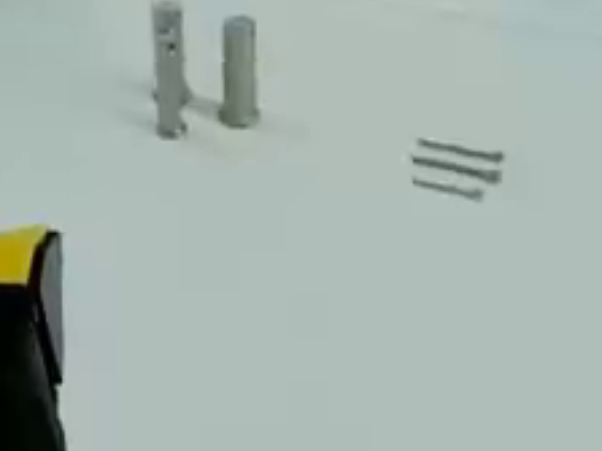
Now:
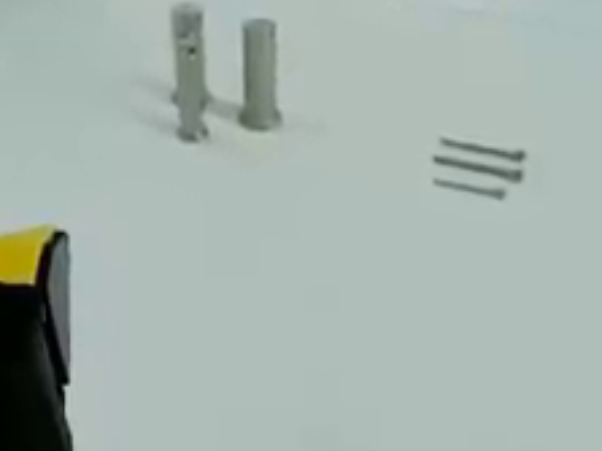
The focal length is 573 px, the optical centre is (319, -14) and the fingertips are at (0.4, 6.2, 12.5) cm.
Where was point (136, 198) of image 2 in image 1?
[117, 196]
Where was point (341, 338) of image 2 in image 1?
[322, 340]
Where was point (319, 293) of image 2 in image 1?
[300, 293]
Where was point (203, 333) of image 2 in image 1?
[186, 333]
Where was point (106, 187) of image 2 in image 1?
[92, 186]
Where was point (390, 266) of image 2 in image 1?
[370, 267]
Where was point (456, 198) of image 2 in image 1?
[435, 199]
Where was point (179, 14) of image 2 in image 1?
[160, 11]
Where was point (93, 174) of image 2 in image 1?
[78, 173]
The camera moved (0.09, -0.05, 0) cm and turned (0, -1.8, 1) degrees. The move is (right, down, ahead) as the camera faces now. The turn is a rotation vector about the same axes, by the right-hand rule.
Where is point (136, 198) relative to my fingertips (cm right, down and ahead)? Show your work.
Match in image 1: (117, 196)
Lens distortion: too large to triangulate
Depth by eye ≈ 26.5 cm
Right of the camera ≈ -9.3 cm
Down from the camera ≈ 10.7 cm
Offset = (right, down, depth) - fingertips = (-9.3, 10.7, 26.5) - (0.4, 6.2, 12.5) = (-9.7, 4.5, 14.0) cm
If I closed now, would that point be between the fingertips? no
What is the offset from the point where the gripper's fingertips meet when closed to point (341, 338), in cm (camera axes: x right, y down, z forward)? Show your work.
Match in image 1: (322, 340)
Lens distortion: too large to triangulate
Depth by eye ≈ 19.2 cm
Right of the camera ≈ 0.8 cm
Down from the camera ≈ 13.7 cm
Offset = (right, down, depth) - fingertips = (0.8, 13.7, 19.2) - (0.4, 6.2, 12.5) = (0.4, 7.5, 6.7) cm
If I closed now, would that point be between the fingertips? no
